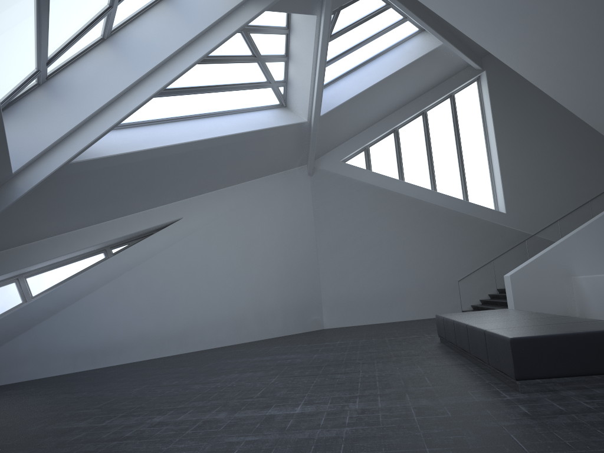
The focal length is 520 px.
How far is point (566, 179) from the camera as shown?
20957 millimetres

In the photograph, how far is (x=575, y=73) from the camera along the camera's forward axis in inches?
470

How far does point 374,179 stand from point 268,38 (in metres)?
6.91

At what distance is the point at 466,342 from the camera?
7.88m

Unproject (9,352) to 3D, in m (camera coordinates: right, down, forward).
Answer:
(-5.82, 2.51, 10.43)

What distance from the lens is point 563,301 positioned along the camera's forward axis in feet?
43.2

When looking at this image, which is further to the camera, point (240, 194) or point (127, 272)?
point (240, 194)

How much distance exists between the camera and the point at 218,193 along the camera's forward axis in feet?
51.7

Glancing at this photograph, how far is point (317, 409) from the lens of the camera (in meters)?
5.51

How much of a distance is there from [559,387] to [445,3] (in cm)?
1022

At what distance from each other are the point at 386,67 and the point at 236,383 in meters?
14.1

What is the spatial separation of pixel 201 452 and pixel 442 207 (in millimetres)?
17043

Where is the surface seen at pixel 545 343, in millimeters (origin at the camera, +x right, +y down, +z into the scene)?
(2507, 1207, 5390)

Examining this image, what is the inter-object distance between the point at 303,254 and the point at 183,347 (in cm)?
597

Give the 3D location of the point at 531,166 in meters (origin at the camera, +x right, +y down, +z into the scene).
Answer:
(9.14, -2.40, 20.80)

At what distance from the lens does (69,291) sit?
38.2ft

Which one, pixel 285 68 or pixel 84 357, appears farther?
pixel 285 68

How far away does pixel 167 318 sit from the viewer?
44.2ft

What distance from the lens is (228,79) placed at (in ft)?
49.0

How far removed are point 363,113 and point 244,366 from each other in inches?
473

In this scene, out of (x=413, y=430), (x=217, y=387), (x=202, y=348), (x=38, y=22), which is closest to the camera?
(x=413, y=430)

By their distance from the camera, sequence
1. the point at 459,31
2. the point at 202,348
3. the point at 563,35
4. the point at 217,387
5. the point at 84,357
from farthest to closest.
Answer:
the point at 459,31
the point at 202,348
the point at 84,357
the point at 563,35
the point at 217,387

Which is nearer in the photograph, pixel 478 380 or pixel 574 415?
pixel 574 415
